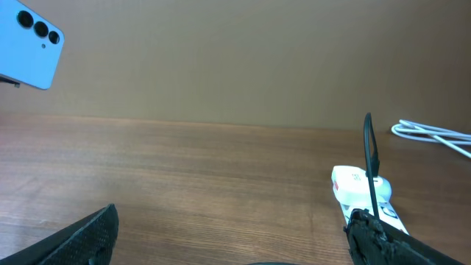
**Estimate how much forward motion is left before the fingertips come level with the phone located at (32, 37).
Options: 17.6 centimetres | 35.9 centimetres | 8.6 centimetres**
17.6 centimetres

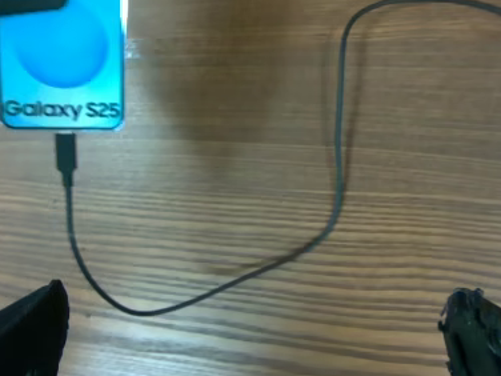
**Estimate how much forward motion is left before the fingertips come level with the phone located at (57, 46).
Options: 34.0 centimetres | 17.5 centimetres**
17.5 centimetres

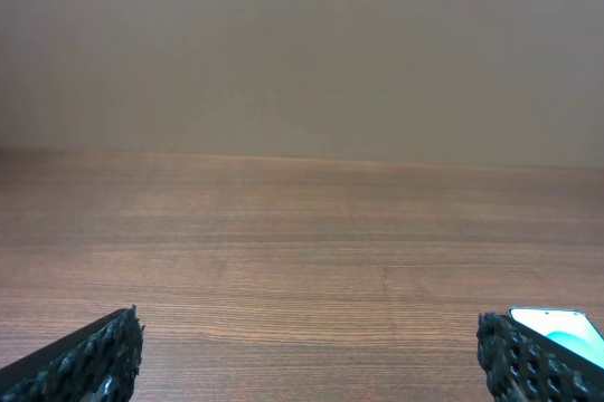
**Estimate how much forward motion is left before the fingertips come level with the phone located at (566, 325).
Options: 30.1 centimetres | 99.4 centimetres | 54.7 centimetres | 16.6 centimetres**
16.6 centimetres

